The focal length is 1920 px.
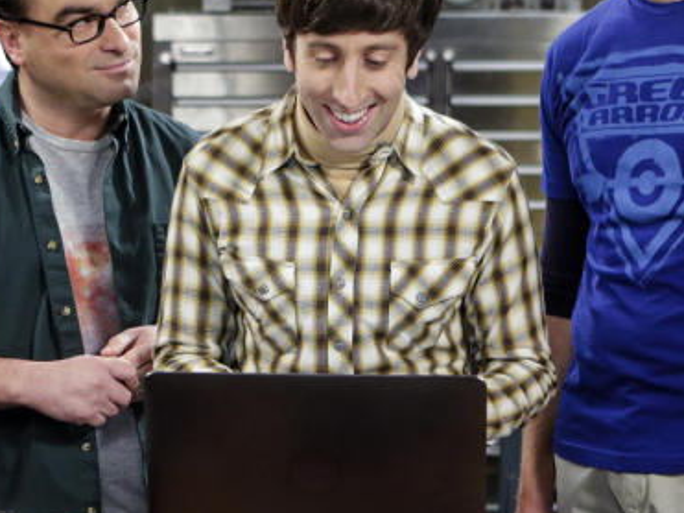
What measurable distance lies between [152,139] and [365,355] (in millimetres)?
594

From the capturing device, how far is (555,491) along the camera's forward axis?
2.73m

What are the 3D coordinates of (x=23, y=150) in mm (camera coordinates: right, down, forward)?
(-437, -146, 2612)

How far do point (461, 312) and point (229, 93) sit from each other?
4.03 meters

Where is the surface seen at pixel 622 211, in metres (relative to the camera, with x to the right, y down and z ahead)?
(0.36, -0.06, 2.51)

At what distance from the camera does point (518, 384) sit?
2235 mm

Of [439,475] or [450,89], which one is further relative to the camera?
[450,89]

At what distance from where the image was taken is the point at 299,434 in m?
1.98

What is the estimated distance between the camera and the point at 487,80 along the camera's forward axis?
20.8 feet

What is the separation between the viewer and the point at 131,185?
8.63 feet

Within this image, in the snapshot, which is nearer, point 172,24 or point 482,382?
point 482,382

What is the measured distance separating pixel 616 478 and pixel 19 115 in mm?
941

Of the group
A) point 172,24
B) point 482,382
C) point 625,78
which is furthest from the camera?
point 172,24

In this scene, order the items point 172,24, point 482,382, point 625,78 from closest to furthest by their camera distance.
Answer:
point 482,382 → point 625,78 → point 172,24

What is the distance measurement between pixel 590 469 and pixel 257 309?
1.89 feet

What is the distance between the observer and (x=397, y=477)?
2.02m

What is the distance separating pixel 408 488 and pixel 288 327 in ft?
1.01

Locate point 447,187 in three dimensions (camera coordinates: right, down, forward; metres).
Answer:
(0.12, -0.08, 2.27)

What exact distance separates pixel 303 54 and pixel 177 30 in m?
4.08

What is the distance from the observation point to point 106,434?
2.59 meters

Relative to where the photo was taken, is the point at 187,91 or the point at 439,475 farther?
the point at 187,91

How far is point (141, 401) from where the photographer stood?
2545mm

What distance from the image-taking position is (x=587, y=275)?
8.60ft
